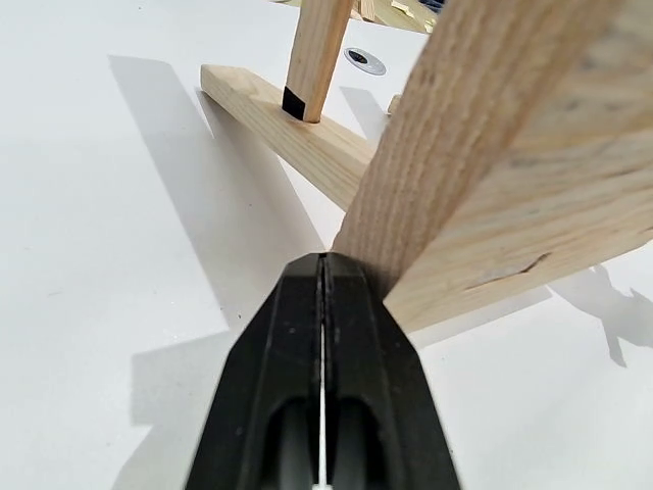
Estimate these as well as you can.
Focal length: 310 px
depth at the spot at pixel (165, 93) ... 22.6 centimetres
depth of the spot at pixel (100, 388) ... 11.6 centimetres
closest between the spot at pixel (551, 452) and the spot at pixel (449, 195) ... the spot at pixel (449, 195)
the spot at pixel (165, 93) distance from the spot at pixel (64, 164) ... 9.6 centimetres
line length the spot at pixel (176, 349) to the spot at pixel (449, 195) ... 12.5 centimetres
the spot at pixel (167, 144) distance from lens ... 19.8 centimetres
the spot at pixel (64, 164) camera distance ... 16.4 centimetres
